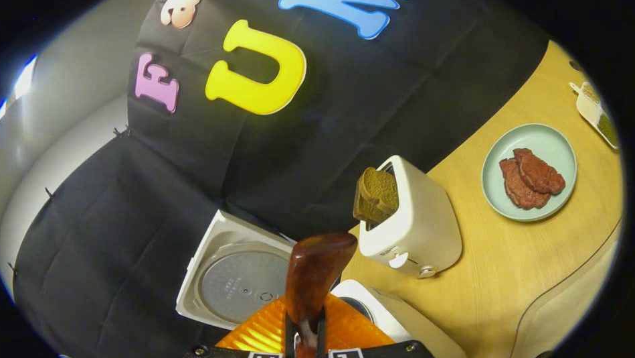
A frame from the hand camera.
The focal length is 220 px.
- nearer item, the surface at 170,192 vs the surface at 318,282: The surface at 318,282.
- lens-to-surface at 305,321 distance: 9.0 cm.
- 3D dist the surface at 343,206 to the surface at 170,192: 77.0 cm.
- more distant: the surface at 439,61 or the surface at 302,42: The surface at 302,42.
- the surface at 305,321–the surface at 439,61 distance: 60.4 cm.
